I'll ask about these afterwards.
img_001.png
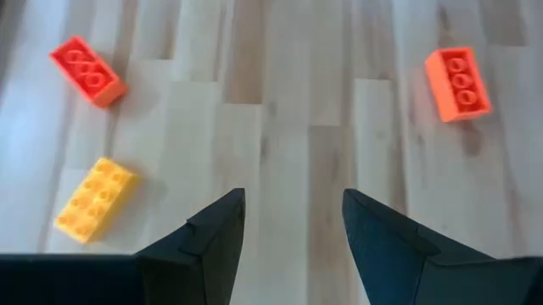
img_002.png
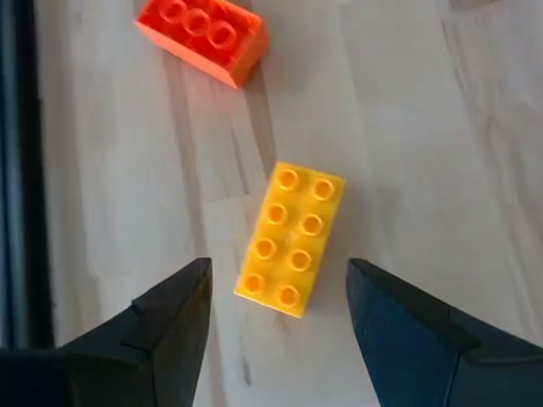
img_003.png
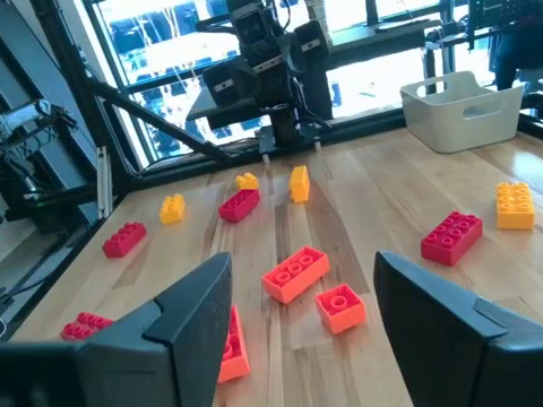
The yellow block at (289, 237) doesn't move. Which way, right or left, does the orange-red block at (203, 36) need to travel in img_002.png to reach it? Right.
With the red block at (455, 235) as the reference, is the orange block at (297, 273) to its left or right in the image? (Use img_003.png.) Left.
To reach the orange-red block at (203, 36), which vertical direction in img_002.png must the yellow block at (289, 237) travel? Up.
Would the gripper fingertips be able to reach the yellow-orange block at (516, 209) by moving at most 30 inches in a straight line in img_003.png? Yes.
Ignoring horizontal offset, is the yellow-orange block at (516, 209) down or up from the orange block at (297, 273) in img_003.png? Up.
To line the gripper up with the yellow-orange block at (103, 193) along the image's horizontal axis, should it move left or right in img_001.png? Left.
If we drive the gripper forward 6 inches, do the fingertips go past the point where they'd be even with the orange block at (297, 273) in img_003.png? No.
